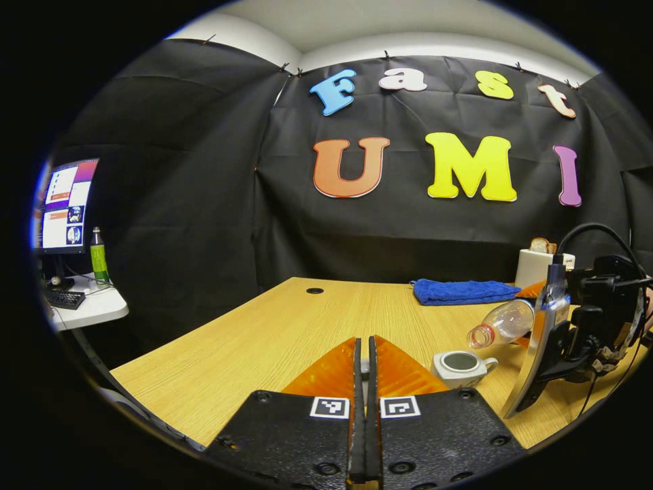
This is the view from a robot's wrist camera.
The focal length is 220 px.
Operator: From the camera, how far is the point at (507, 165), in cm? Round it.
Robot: 54 cm
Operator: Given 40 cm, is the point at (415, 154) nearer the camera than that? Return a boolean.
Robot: False
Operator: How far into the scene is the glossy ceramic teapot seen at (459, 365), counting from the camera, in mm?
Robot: 164 mm
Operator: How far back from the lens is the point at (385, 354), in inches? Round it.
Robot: 4 in
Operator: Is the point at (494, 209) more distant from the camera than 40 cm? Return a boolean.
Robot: True
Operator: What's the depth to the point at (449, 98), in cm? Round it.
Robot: 61 cm
